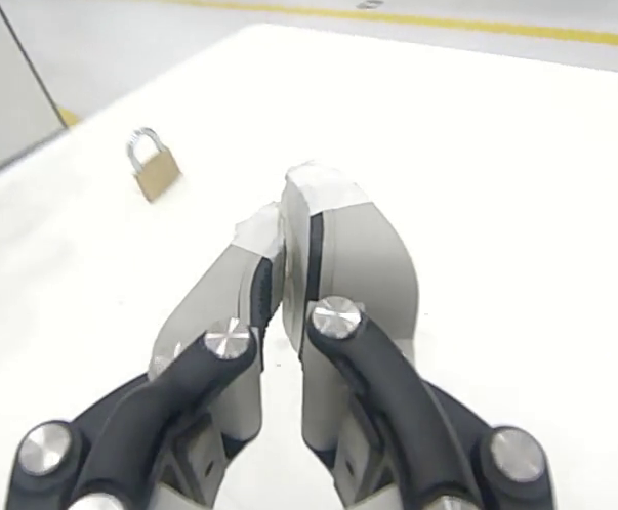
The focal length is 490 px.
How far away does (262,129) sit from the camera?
0.48 m

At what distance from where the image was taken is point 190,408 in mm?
76

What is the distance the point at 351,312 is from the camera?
0.09 m

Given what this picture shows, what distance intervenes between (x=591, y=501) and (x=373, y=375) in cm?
18.8

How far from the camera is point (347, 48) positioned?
1.856 feet

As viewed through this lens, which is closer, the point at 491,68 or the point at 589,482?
the point at 589,482

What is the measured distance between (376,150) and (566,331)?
20.7 centimetres

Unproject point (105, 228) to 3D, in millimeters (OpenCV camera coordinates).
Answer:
(-183, -25, 432)

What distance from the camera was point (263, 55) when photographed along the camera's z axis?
2.028ft

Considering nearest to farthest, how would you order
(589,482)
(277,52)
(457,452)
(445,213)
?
(457,452) < (589,482) < (445,213) < (277,52)

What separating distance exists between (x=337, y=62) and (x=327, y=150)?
173mm

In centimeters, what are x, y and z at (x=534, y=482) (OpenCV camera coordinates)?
(3.2, 3.2, 7.5)

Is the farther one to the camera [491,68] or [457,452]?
[491,68]

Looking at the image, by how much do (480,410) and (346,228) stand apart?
18.3cm

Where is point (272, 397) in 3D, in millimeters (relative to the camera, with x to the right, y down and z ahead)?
(-19, 76, 277)

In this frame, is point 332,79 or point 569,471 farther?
point 332,79

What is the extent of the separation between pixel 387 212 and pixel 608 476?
19.5 centimetres

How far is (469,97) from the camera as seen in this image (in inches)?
16.99

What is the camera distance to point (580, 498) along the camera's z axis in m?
0.22

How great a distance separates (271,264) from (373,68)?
18.29 inches

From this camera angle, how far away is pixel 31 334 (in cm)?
36.3

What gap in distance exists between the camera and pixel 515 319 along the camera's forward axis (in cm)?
27.6

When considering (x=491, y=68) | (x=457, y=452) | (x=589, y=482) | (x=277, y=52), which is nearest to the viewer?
(x=457, y=452)
